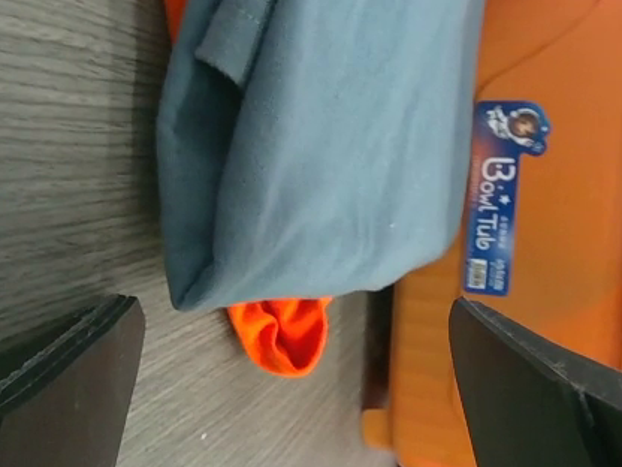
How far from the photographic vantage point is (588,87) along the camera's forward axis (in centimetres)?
34.0

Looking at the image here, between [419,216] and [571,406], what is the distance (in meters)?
0.18

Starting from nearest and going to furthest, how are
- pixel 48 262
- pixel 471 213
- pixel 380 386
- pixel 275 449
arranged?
pixel 48 262, pixel 275 449, pixel 471 213, pixel 380 386

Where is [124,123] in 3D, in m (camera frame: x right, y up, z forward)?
(-0.047, 0.027, 0.146)

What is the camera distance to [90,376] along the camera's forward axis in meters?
0.11

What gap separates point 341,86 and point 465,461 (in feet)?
1.01

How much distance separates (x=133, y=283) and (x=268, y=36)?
2.84 inches

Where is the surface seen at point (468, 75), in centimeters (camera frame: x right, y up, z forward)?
(8.9, 8.9, 33.3)

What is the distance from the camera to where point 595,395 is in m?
0.08

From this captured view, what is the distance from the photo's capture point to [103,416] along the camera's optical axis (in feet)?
0.40

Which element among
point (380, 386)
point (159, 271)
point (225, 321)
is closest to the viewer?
point (159, 271)

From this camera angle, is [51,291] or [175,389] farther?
[175,389]

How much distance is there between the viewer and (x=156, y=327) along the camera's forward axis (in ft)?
0.55

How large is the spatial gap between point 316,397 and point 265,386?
0.241 ft

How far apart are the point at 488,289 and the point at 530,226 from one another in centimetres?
4.6

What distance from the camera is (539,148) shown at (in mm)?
349

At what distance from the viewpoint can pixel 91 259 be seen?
0.14 metres

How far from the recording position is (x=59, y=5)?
12.3cm

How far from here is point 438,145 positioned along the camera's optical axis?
0.28 m

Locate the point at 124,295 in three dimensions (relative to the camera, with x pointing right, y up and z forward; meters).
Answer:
(-0.046, -0.015, 0.144)

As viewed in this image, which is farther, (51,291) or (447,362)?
(447,362)

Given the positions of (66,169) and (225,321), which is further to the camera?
(225,321)

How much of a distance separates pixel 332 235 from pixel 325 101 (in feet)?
0.14
